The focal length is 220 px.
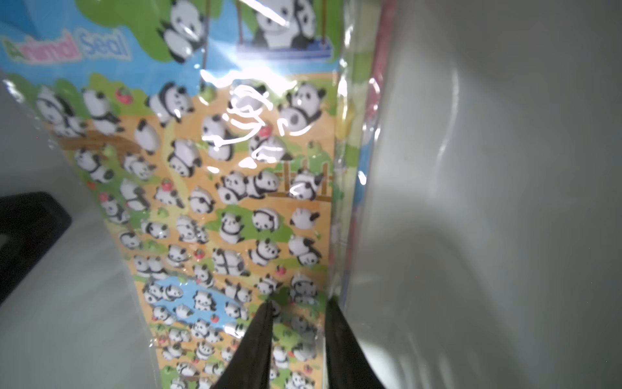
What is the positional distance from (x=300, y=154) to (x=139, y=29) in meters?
0.05

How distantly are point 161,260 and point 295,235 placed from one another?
0.194 feet

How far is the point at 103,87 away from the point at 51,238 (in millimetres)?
54

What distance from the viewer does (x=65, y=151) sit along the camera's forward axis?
0.242 feet

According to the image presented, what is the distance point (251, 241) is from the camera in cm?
8.0

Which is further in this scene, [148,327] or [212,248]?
[148,327]

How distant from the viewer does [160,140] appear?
69mm

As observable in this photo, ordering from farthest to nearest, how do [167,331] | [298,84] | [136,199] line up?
[167,331], [136,199], [298,84]

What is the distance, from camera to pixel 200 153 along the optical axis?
6.9cm

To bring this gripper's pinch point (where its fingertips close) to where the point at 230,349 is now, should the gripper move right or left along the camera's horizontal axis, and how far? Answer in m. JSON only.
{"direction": "left", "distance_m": 0.035}

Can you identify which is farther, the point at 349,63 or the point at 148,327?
the point at 148,327

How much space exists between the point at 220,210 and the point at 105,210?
0.05 meters

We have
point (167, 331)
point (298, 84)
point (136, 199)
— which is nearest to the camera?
point (298, 84)

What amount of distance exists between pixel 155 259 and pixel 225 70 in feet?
0.25

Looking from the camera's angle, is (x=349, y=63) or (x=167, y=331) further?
(x=167, y=331)

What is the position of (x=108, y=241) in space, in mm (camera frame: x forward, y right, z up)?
(92, -82, -20)

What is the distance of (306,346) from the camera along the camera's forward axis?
0.10m

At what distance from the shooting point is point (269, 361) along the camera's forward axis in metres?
0.08

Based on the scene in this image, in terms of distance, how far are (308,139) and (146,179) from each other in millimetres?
58

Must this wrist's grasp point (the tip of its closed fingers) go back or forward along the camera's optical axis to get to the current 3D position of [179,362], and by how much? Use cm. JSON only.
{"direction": "forward", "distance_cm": 2.4}

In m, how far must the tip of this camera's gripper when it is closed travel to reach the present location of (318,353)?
0.02

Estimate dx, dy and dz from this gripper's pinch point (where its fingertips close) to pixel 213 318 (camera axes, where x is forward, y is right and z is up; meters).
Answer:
(0.004, -0.040, -0.003)

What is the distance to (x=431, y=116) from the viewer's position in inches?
2.62

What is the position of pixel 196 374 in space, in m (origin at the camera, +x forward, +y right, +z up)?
(0.125, -0.060, -0.098)

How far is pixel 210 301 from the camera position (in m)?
0.10

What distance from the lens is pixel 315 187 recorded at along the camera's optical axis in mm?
70

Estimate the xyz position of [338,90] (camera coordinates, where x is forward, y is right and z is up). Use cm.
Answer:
(5.9, 1.0, 2.5)
